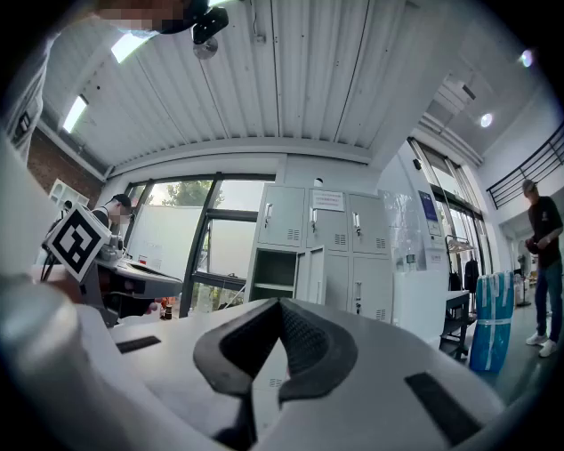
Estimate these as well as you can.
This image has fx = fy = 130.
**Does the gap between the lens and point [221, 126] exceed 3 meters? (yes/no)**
No

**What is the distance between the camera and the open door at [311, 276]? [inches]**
22.8 inches

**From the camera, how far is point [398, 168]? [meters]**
1.629 meters

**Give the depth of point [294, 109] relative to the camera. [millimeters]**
1248 millimeters

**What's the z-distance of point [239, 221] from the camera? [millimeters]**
1709 millimeters

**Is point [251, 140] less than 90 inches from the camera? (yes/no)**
Yes

